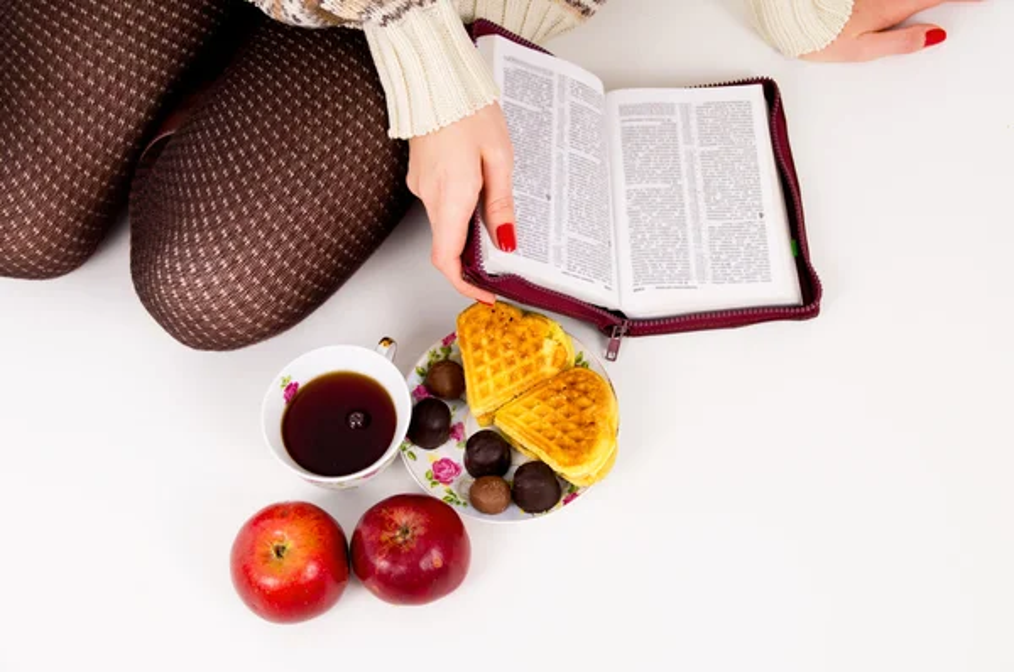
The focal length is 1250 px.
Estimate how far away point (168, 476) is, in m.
0.81
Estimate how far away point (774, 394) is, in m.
0.83
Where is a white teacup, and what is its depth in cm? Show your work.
Location: (333, 365)
Edge pixels: (266, 439), (397, 370)
Span in the image = sqrt((397 - 266)**2 + (439 - 370)**2) = 148 px
Real span ~ 9.2 cm
Depth = focal length * real span / span in the image = 1250 * 9.2 / 148 = 77.7 cm
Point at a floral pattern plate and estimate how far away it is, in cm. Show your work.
Location: (463, 424)
Edge pixels: (445, 338), (489, 520)
Span in the image = sqrt((489 - 445)**2 + (520 - 338)**2) = 187 px
Real span ~ 11.8 cm
Depth = focal length * real span / span in the image = 1250 * 11.8 / 187 = 78.9 cm
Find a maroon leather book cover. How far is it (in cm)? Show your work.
Location: (681, 321)
Edge pixels: (465, 274), (803, 233)
Span in the image = sqrt((803 - 465)**2 + (274 - 233)**2) = 340 px
Real span ~ 22.4 cm
Depth = focal length * real span / span in the image = 1250 * 22.4 / 340 = 82.4 cm
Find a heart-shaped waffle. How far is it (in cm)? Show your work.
Location: (566, 424)
Edge pixels: (507, 404), (616, 443)
Span in the image = sqrt((616 - 507)**2 + (443 - 404)**2) = 116 px
Real span ~ 7.0 cm
Depth = focal length * real span / span in the image = 1250 * 7.0 / 116 = 75.4 cm
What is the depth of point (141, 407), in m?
0.83
